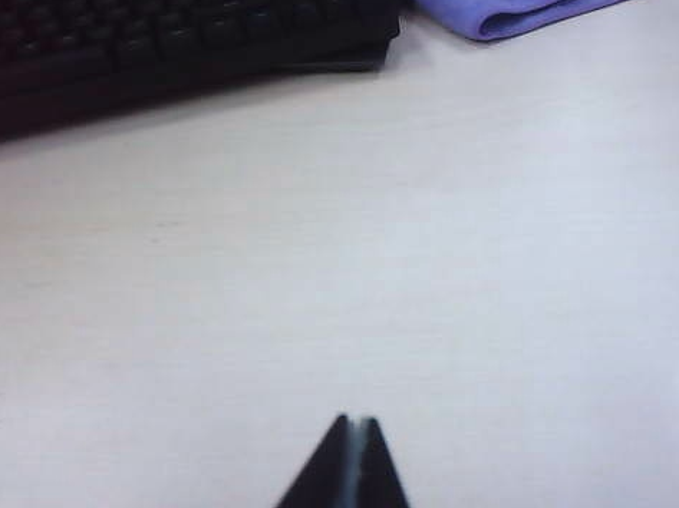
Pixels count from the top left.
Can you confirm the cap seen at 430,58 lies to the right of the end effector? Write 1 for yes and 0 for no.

I'd need a view that shows the cap, and this one doesn't.

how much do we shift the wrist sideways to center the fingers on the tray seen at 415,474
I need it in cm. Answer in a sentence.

No tray in view, so I can't say.

